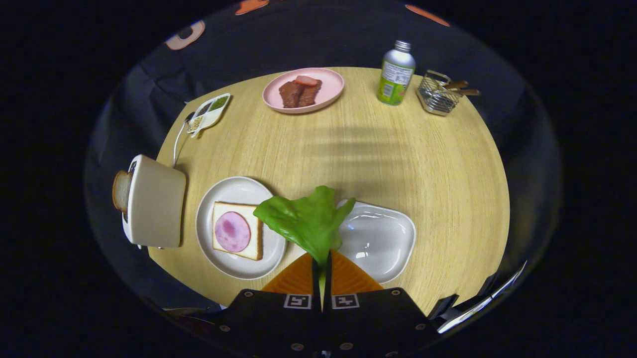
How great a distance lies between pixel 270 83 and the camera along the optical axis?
35.1 cm

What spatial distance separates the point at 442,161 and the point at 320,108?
0.28m

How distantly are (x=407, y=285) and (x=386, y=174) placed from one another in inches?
8.88

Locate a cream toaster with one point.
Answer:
[155,202]

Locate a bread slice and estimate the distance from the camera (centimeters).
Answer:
(254,234), 24.4 centimeters

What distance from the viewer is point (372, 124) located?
30.0 centimetres

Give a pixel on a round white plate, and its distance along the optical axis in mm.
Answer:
[234,192], 279 mm

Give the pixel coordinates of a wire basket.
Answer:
[438,94]

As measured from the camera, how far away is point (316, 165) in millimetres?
290

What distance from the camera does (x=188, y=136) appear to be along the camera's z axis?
0.38 m

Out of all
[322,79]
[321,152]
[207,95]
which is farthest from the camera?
[207,95]

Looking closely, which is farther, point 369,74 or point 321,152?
point 369,74

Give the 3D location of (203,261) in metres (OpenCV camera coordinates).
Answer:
(-0.271, 0.196, 0.254)

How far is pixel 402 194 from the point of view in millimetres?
251

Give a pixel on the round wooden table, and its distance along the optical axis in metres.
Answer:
(358, 149), 0.288 metres

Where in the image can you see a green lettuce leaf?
(306,221)

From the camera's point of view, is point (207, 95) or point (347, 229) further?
point (207, 95)

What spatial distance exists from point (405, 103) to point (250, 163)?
392 millimetres

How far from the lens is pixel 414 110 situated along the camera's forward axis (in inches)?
11.80

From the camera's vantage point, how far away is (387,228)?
0.23 m

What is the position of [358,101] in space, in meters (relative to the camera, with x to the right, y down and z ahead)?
(0.080, -0.225, 0.327)

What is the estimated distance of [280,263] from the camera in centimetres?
24.3

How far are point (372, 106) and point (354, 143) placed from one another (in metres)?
0.13
